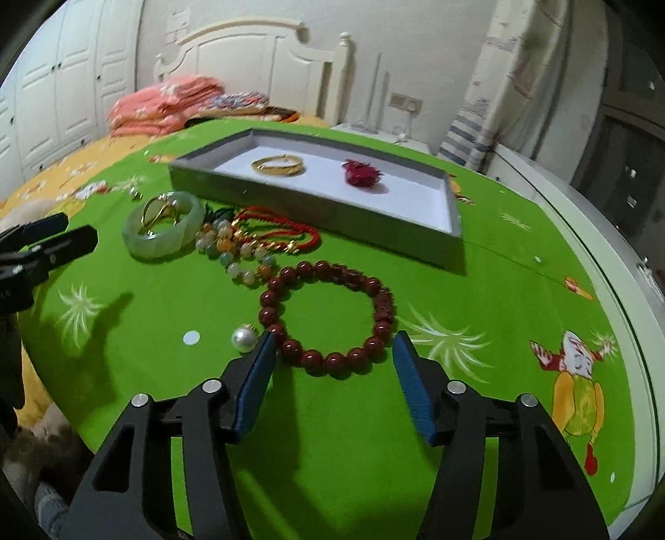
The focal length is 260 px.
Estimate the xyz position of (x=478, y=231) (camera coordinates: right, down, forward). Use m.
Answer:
(0.163, -0.049, 0.255)

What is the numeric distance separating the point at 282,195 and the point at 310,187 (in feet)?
0.231

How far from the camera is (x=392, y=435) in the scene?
0.104 m

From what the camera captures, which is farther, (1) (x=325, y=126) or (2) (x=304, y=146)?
(1) (x=325, y=126)

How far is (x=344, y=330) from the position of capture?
0.476 ft

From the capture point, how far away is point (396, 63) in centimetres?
97.9

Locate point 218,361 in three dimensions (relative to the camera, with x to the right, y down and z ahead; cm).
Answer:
(-6.0, 4.5, 11.9)

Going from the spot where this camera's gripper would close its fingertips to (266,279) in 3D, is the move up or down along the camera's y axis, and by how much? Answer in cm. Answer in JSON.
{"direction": "up", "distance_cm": 3.3}

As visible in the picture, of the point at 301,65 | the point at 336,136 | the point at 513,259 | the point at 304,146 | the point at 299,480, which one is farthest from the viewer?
the point at 301,65

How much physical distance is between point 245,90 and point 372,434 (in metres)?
1.760

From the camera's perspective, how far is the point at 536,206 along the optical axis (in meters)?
0.407

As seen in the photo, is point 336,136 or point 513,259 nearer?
point 513,259

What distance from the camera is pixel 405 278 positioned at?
0.183 m

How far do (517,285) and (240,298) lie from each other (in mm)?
235

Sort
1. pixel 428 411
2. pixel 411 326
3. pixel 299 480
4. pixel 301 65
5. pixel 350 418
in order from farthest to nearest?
pixel 301 65
pixel 411 326
pixel 350 418
pixel 299 480
pixel 428 411

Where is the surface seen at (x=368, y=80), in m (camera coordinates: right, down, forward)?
(0.180, -1.039, 1.081)

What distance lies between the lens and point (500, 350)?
145 millimetres

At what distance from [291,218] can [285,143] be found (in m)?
0.189

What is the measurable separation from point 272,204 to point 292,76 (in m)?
1.422

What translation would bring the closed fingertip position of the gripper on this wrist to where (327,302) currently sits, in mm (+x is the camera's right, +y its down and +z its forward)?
(-5, -19, 28)

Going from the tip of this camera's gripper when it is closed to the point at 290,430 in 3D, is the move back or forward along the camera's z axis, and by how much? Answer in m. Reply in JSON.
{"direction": "back", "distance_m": 0.029}

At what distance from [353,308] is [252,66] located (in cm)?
167.0

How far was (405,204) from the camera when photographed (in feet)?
0.856

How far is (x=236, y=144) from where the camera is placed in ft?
1.010

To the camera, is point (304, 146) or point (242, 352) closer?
point (242, 352)

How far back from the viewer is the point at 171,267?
158mm

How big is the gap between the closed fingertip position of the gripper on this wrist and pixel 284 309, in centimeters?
4.0
